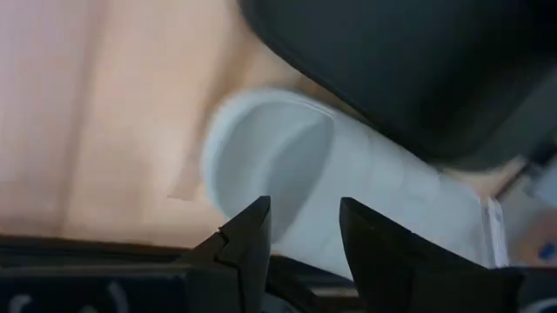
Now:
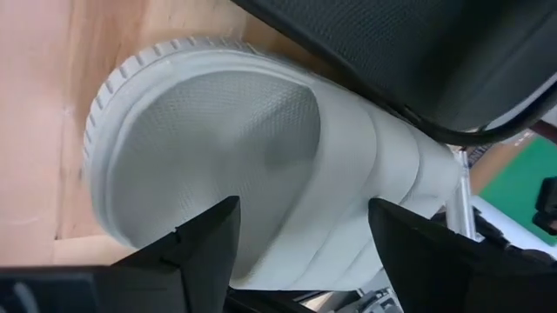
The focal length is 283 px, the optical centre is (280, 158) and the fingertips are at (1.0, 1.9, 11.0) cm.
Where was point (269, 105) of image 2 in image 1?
[304, 125]
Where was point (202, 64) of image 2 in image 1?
[269, 98]
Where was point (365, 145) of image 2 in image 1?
[360, 157]
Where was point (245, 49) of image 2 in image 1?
[295, 92]
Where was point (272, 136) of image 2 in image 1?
[306, 144]
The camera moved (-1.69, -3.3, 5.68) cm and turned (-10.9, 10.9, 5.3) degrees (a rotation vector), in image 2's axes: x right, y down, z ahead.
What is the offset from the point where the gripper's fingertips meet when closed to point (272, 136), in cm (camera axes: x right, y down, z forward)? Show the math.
Same point in image 1: (306, 144)
Lens distortion: small
Without the rotation = (306, 144) rotated by (10.9, -10.9, -5.3) degrees = (248, 89)
Parallax in y = 89 − 136 = -47 px
Pixels from centre = 89 − 158 = -69 px
Depth = (focal length × move down − pixels from centre × move ahead) / parallax = (283 × (-3.3) − (-69) × 5.68) / (-47) = (-933.9 − (-391.92)) / (-47) = -541.98 / (-47) = 11.5 cm
Right of the camera = (x − centre x) × depth / focal length = (272 − 280) × 11.5 / 283 = -0.3 cm
Down from the camera = (y − centre y) × depth / focal length = (136 − 158) × 11.5 / 283 = -0.9 cm
Offset = (right, down, depth) − fingertips = (-0.3, -0.9, 11.5) − (1.0, 1.9, 11.0) = (-1.3, -2.8, 0.5) cm
Would closing now pinch that exact spot? no
